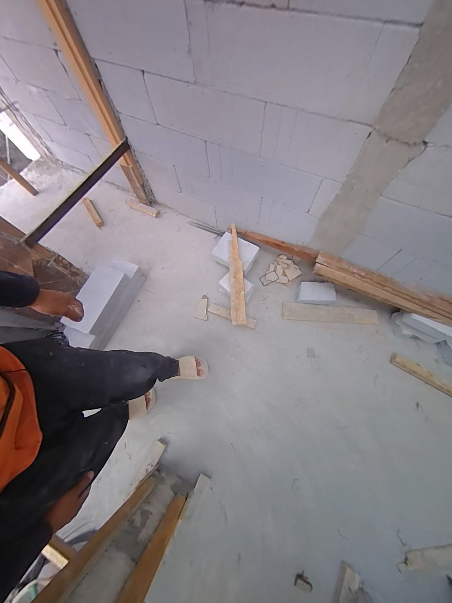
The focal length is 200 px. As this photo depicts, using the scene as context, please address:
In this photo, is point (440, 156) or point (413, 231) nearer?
point (440, 156)

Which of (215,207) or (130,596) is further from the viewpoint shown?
(215,207)

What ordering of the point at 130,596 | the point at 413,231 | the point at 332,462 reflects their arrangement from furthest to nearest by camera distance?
the point at 332,462 → the point at 413,231 → the point at 130,596

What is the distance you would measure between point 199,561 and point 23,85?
3.091 m

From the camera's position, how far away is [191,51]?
2.394 ft

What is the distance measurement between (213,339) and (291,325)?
0.506 m

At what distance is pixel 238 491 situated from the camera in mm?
983

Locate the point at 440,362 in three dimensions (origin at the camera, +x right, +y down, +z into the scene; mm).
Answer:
(1210, 346, 1129)

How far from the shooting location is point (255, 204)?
1.195 m

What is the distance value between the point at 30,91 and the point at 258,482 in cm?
297.5

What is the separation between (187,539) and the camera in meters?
0.909

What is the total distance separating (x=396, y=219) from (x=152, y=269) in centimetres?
142.9

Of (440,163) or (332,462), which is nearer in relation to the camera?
(440,163)

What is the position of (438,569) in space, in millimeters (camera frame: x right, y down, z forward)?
(921, 1162, 866)

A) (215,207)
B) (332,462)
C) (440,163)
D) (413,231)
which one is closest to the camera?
(440,163)

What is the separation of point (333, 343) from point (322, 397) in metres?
0.322

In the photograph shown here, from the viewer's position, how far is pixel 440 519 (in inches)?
38.09

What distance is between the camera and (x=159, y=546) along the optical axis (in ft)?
1.935

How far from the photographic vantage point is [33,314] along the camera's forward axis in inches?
48.11

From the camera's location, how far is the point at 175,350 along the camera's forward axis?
1271mm

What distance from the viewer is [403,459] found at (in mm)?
1056

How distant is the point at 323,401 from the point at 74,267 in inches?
69.29

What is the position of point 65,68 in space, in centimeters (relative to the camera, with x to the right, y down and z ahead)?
(-91.1, -132.3, 113.7)
